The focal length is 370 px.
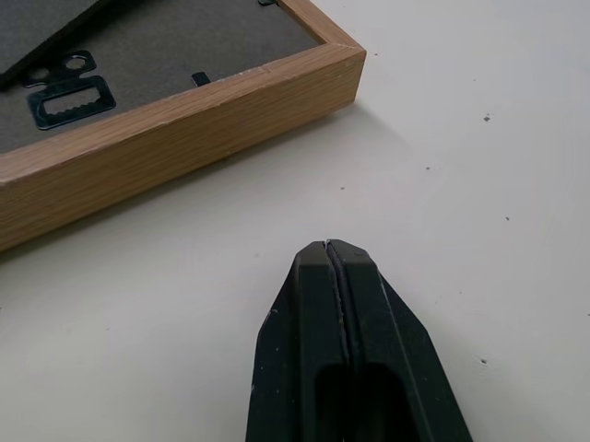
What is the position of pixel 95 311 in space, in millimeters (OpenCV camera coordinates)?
(-54, 25, 99)

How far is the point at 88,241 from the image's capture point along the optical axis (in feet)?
0.349

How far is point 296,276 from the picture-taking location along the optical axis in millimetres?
73

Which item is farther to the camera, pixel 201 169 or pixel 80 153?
pixel 201 169

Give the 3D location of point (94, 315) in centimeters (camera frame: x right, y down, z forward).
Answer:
(-5.4, 2.6, 9.8)

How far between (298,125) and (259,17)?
43mm

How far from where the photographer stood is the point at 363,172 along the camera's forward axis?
0.425 ft

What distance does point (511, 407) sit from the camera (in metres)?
0.090

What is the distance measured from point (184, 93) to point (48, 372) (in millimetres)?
83

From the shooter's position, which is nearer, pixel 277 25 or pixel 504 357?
pixel 504 357

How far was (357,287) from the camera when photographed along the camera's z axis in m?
0.068

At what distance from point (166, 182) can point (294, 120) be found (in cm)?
4.8

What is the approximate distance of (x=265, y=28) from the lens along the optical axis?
13.1 cm

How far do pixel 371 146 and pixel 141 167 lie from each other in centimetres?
8.1

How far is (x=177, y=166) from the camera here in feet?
0.354

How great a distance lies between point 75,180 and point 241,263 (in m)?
0.051

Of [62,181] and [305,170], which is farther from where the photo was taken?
[305,170]

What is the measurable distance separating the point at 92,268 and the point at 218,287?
3.7cm

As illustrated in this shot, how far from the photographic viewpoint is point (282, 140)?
0.132 metres

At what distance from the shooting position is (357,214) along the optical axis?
12.0cm

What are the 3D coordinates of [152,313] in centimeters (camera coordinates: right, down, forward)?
(-3.8, 2.6, 10.0)
